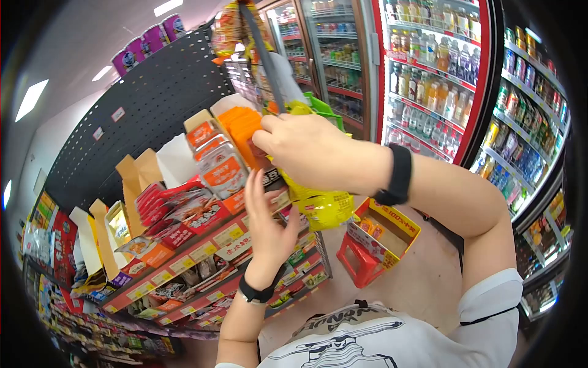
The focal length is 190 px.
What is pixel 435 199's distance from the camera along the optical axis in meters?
0.14

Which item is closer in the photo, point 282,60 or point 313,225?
point 282,60

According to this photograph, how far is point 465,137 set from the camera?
26.29 inches

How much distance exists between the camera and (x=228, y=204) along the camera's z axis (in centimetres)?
33.7

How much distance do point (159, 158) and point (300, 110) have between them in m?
0.33

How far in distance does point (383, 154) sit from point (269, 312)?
134.3 cm

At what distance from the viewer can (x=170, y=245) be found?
0.32 metres

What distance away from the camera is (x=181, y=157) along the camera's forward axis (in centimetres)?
36.9

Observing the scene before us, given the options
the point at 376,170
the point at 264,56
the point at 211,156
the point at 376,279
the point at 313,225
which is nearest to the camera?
the point at 376,170

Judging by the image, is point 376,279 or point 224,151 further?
point 376,279

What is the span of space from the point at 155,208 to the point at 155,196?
22 mm

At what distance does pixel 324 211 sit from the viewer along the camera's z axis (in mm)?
378

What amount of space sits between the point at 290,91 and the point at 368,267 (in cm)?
102.5

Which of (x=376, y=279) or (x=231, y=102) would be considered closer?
(x=231, y=102)

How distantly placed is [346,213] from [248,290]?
0.24m

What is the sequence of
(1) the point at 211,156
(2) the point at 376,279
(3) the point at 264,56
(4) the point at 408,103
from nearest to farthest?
(3) the point at 264,56, (1) the point at 211,156, (4) the point at 408,103, (2) the point at 376,279

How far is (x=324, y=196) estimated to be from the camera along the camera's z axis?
1.235 ft

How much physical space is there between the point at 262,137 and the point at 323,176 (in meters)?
0.08

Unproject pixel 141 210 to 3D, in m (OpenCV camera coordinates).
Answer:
(-0.273, 0.050, 0.259)

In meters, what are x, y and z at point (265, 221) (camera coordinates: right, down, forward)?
(-0.039, 0.057, 0.272)

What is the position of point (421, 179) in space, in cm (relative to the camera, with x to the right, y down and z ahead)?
(11.9, -0.3, 14.3)

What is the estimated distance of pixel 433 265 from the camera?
1126 millimetres

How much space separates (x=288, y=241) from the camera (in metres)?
0.28
